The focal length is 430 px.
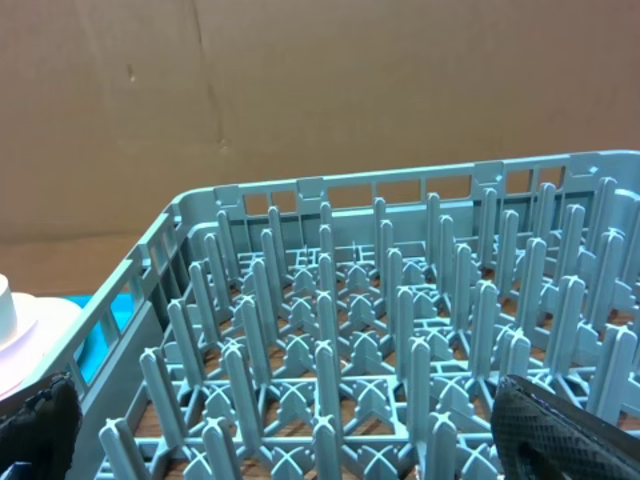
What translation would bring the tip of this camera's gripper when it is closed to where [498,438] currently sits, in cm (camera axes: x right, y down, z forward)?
(4.6, 0.8, 0.2)

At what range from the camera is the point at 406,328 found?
0.33 metres

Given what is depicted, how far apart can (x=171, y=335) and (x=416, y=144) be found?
0.39 metres

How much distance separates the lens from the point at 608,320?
1.278 ft

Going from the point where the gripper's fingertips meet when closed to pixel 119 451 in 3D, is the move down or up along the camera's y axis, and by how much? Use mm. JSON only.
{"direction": "down", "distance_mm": 87}

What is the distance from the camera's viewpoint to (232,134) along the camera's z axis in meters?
0.58

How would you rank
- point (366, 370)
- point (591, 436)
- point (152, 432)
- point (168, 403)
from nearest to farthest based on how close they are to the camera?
1. point (591, 436)
2. point (168, 403)
3. point (152, 432)
4. point (366, 370)

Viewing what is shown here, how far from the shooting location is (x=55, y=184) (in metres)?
0.62

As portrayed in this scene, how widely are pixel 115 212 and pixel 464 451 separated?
57.4 cm

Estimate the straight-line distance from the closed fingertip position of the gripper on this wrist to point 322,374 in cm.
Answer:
19.4

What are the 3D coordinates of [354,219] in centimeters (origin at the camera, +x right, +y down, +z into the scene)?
(3.7, -2.3, 48.8)

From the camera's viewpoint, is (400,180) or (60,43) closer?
(400,180)

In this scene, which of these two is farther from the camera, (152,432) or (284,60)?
(284,60)

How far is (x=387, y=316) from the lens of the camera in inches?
15.19

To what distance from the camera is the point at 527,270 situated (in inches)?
13.96

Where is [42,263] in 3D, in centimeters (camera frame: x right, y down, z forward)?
(-40.2, 3.4, 59.1)

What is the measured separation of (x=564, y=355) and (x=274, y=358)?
22.8 cm

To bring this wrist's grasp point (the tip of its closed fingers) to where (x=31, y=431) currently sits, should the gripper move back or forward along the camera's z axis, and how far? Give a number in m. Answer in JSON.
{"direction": "back", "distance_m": 0.021}

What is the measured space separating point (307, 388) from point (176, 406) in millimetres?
98

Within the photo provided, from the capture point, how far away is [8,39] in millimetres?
530

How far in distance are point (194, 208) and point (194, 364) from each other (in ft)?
0.67

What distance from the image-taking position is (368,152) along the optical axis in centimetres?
58.2

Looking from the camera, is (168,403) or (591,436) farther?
(168,403)

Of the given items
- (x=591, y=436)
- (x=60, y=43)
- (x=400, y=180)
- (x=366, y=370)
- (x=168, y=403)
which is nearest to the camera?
(x=591, y=436)

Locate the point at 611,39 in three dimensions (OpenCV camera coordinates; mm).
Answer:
(332, -230, 519)

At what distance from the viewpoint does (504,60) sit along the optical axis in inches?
20.84

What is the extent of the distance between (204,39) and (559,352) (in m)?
0.50
